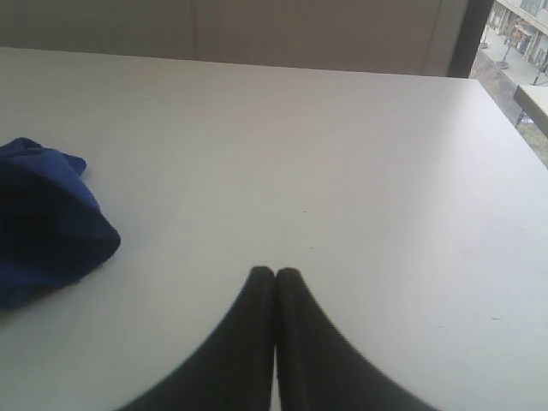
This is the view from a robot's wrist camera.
closer to viewer pixel (491,49) vs pixel (240,26): Pixel (240,26).
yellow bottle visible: No.
